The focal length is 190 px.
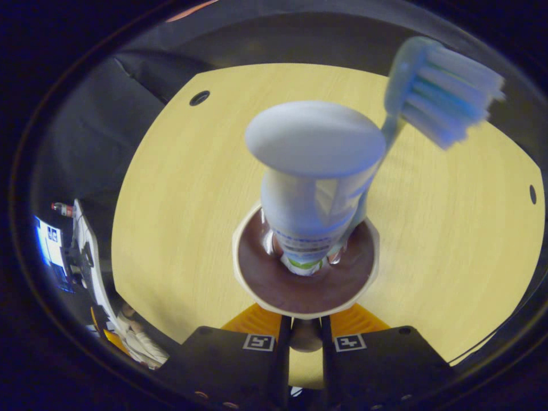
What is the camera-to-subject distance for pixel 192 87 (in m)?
0.357

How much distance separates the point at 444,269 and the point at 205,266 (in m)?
0.342

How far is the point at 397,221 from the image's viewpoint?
189mm

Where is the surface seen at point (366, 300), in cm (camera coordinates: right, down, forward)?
(11.1, 13.6, 17.9)

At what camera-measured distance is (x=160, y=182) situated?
296mm

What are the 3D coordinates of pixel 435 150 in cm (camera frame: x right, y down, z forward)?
(24.0, -10.1, 18.6)

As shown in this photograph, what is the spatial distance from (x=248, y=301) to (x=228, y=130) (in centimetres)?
29.5

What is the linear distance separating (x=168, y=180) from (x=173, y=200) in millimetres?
50

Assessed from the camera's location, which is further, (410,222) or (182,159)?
(182,159)

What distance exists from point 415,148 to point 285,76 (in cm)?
28.7

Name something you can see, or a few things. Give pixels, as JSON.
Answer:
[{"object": "white toothpaste tube", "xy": [313, 170]}, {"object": "beige cup", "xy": [304, 311]}, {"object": "toothbrush", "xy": [441, 91]}]

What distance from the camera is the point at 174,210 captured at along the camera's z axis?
273 millimetres

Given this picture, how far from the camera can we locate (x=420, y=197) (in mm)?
184

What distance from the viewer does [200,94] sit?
33.3 centimetres

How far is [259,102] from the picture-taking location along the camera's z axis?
0.908 feet

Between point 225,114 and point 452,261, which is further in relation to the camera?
point 225,114

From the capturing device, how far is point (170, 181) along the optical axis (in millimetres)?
288
